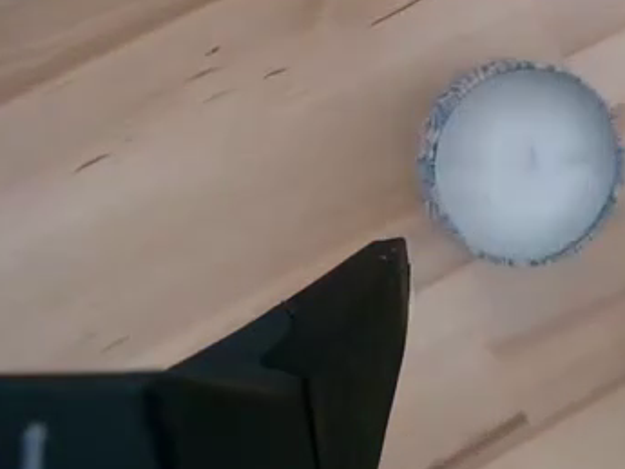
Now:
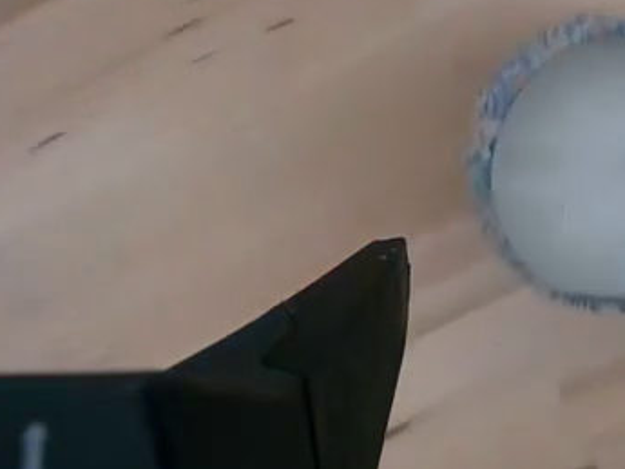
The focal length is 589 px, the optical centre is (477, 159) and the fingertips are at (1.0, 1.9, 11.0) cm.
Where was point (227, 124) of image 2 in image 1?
[233, 145]
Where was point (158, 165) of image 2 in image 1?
[177, 179]
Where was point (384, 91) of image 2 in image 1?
[353, 117]
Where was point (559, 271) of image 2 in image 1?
[485, 237]
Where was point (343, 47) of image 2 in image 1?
[322, 87]
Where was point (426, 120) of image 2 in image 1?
[384, 137]
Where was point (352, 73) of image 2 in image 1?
[329, 105]
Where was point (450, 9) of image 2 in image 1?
[400, 58]
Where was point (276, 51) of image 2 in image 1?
[272, 91]
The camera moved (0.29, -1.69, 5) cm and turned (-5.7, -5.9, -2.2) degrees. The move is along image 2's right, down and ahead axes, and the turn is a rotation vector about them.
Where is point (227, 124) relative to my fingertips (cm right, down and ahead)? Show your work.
Match in image 1: (233, 145)
Lens distortion: small
With the camera's turn undone = (233, 145) rotated by (5.7, 5.9, 2.2) degrees = (302, 80)
Disparity in x = 302 - 227 = 75 px
Pixels from centre = 302 - 477 = -175 px
Depth = (focal length · move right - pixels from centre · move ahead) / disparity = (589 · 0.29 - (-175) · 5) / 75 = (170.81 - (-875)) / 75 = 1045.81 / 75 = 13.9 cm
Right of the camera = (x - centre x) · depth / focal length = (227 - 477) · 13.9 / 589 = -5.9 cm
Down from the camera = (y - centre y) · depth / focal length = (124 - 159) · 13.9 / 589 = -0.8 cm
Offset = (right, down, depth) - fingertips = (-5.9, -0.8, 13.9) - (1.0, 1.9, 11.0) = (-6.9, -2.7, 2.9) cm
Between the fingers? no
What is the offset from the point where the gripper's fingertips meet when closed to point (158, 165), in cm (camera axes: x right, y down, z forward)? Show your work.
Match in image 1: (177, 179)
Lens distortion: small
With the camera's turn undone = (177, 179) rotated by (5.7, 5.9, 2.2) degrees = (250, 111)
Disparity in x = 250 - 158 = 92 px
Pixels from centre = 250 - 477 = -227 px
Depth = (focal length · move right - pixels from centre · move ahead) / disparity = (589 · 0.29 - (-227) · 5) / 92 = (170.81 - (-1135)) / 92 = 1305.81 / 92 = 14.2 cm
Right of the camera = (x - centre x) · depth / focal length = (158 - 477) · 14.2 / 589 = -7.7 cm
Down from the camera = (y - centre y) · depth / focal length = (165 - 159) · 14.2 / 589 = 0.1 cm
Offset = (right, down, depth) - fingertips = (-7.7, 0.1, 14.2) - (1.0, 1.9, 11.0) = (-8.7, -1.8, 3.2) cm
Between the fingers? no
